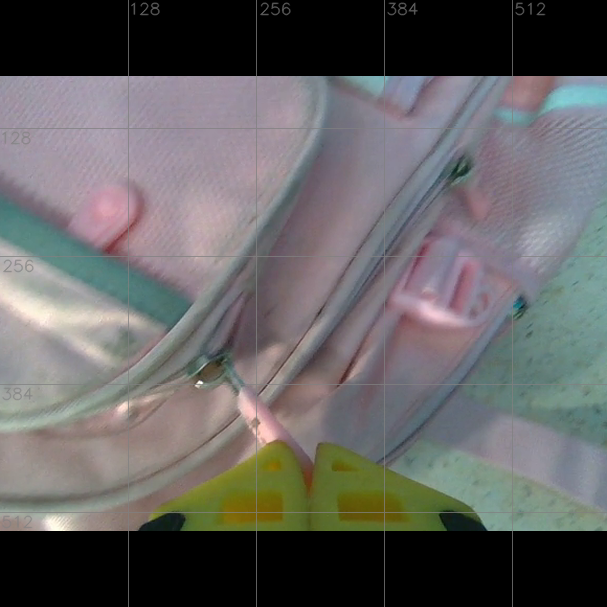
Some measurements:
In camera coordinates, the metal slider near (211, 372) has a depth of 11.5 cm.
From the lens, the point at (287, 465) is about 7.8 cm away.
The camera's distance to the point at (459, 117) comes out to 13.9 cm.
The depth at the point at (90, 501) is 12.5 cm.
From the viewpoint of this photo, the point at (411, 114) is 13.9 cm away.
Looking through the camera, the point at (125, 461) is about 12.6 cm away.
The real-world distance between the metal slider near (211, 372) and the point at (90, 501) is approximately 5.9 cm.
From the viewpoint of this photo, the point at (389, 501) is 6.9 cm away.
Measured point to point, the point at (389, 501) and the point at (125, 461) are 9.3 cm apart.
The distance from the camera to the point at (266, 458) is 8.1 cm.
